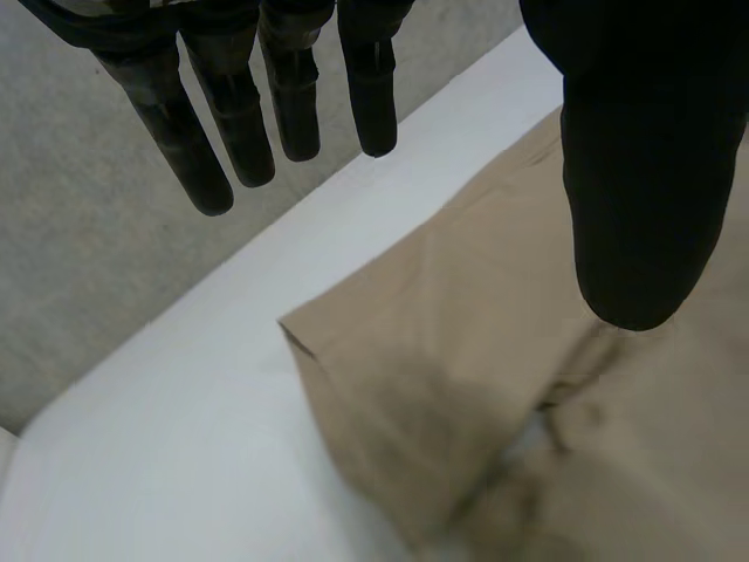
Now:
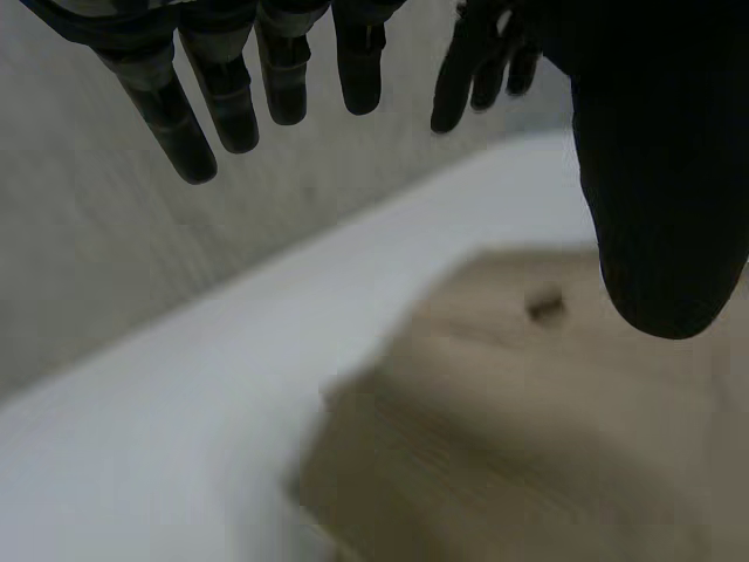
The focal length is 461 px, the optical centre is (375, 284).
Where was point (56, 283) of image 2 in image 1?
[142, 243]
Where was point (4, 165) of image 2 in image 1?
[78, 149]
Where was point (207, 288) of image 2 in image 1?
[263, 225]
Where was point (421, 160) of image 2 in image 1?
[427, 72]
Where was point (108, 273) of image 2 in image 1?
[180, 227]
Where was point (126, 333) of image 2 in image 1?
[206, 275]
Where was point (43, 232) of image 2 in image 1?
[122, 201]
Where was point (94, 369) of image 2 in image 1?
[192, 306]
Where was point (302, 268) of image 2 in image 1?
[342, 192]
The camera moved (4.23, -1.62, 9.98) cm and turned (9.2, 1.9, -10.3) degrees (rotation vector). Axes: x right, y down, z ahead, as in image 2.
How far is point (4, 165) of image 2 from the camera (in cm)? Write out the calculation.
In image 1: (78, 149)
Lens distortion: small
With the camera's turn undone = (78, 149) rotated by (-9.2, -1.9, 10.3) degrees = (91, 174)
Disparity in x = 91 - 4 = 87 px
Pixels from centre = 91 - 375 = -284 px
Depth = (focal length * move right - pixels from centre * move ahead) / disparity = (461 * 4.23 - (-284) * 9.98) / 87 = (1950.03 - (-2834.32)) / 87 = 4784.35 / 87 = 55.0 cm
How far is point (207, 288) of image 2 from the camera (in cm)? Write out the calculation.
In image 1: (263, 225)
Lens distortion: small
With the camera's turn undone = (263, 225) rotated by (-9.2, -1.9, 10.3) degrees = (254, 278)
Disparity in x = 254 - 207 = 47 px
Pixels from centre = 254 - 375 = -121 px
Depth = (focal length * move right - pixels from centre * move ahead) / disparity = (461 * 4.23 - (-121) * 9.98) / 47 = (1950.03 - (-1207.58)) / 47 = 3157.61 / 47 = 67.2 cm
